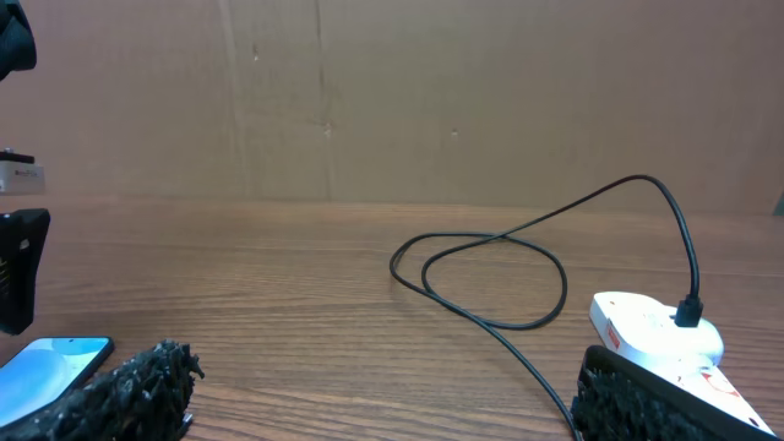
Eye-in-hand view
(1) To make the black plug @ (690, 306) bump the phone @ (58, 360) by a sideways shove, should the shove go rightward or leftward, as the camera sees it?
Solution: leftward
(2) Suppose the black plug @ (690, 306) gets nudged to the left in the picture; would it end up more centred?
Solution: yes
